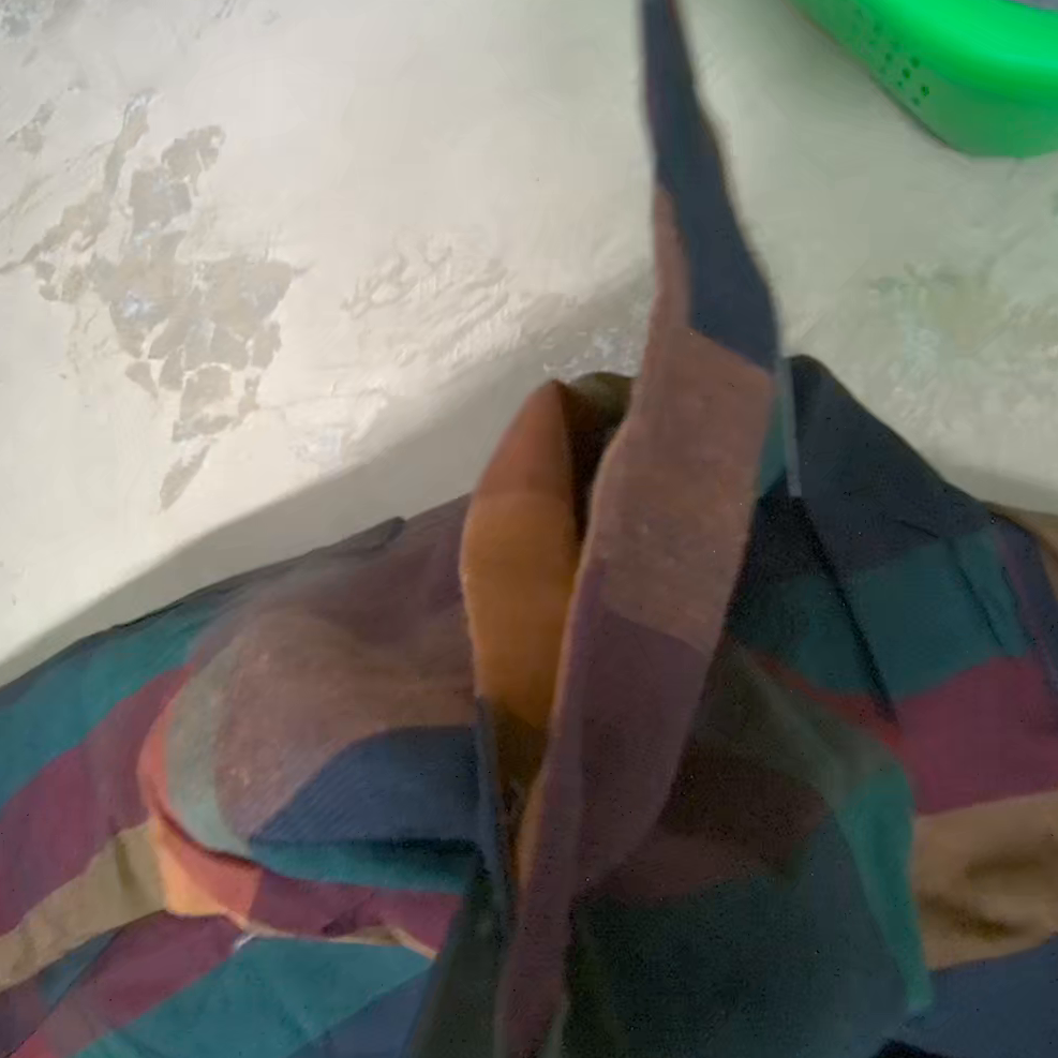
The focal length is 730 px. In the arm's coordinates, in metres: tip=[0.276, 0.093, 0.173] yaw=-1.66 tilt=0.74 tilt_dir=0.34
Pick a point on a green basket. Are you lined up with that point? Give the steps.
Green basket: pixel (1009, 76)
Where the gripper would land if it went straight down: (679, 734)
Gap right in the image ≈ 0.087 m
Gap up in the image ≈ 0.135 m
Image right, in the arm's axes = (cos(yaw), sin(yaw)) = (cos(-1.66), sin(-1.66)) = (-0.089, -0.996)
Image up, in the arm's axes = (-sin(yaw), cos(yaw)) = (0.996, -0.089)
Move = gap right × image right + gap up × image up = 0.087 × (-0.089, -0.996) + 0.135 × (0.996, -0.089) = (0.127, -0.099) m
Goal = tip + move = (0.276, 0.093) + (0.127, -0.099) = (0.403, -0.006) m
Distance to move = √(0.127² + (-0.099)²) = 0.161 m
Lined up (within 0.02 m)? 0.161 ≥ 0.02, so no
